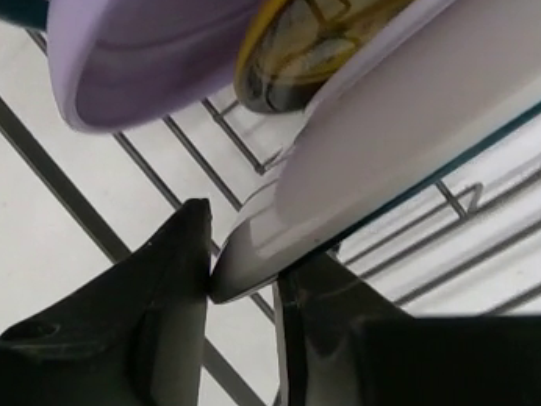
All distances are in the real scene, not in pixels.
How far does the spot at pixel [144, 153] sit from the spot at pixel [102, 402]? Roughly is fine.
260 millimetres

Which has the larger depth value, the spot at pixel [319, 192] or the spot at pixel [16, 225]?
the spot at pixel [16, 225]

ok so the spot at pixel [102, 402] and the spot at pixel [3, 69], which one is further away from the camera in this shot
the spot at pixel [3, 69]

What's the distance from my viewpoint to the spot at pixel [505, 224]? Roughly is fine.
289 millimetres

